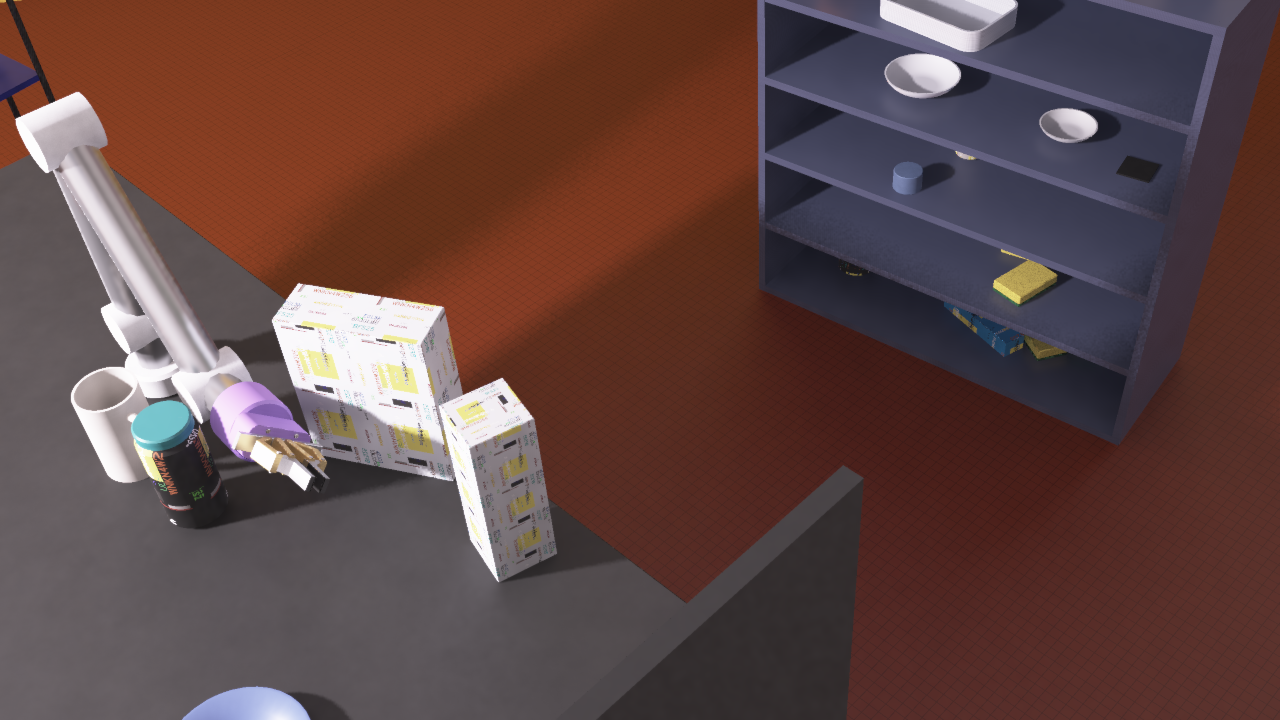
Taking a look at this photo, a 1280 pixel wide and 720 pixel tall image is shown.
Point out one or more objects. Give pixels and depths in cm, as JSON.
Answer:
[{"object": "box", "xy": [500, 478], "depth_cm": 131.1}, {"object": "jar", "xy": [179, 464], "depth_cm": 141.2}]

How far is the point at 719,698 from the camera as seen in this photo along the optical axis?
1.043 metres

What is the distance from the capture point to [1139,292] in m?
2.387

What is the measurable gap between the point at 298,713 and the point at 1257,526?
6.076ft

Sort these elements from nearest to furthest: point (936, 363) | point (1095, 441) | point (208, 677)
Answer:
point (208, 677), point (1095, 441), point (936, 363)

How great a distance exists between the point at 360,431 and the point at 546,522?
0.829 feet

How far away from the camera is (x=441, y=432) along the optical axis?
1.454 m

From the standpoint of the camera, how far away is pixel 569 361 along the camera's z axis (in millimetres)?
2891

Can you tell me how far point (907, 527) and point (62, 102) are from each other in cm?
165.0

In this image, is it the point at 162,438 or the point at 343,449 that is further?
the point at 343,449

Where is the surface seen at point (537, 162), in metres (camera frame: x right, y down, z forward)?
(-0.256, -0.493, 3.422)

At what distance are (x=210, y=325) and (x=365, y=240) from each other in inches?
60.37

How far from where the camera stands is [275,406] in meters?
1.429

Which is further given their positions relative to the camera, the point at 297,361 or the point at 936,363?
the point at 936,363

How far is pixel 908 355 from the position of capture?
2838 mm

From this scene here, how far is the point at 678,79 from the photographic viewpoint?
365.6cm

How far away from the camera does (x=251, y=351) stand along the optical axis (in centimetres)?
168.6

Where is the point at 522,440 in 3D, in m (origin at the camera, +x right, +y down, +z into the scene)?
(-0.111, 0.076, 1.295)
